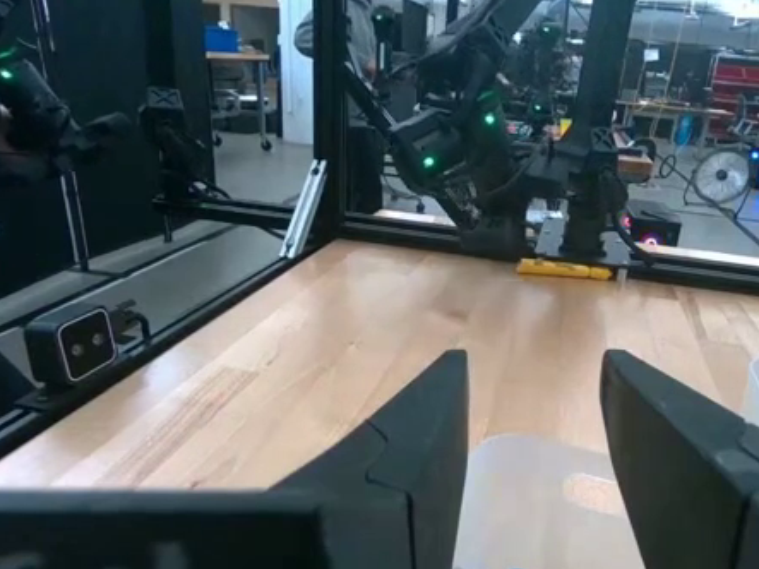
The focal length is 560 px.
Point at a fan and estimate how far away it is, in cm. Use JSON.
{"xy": [720, 177], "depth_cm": 361.9}
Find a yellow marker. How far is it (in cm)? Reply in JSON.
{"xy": [533, 268], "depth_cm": 71.9}
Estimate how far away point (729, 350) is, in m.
0.559
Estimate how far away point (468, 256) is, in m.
0.771
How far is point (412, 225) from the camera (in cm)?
80.6
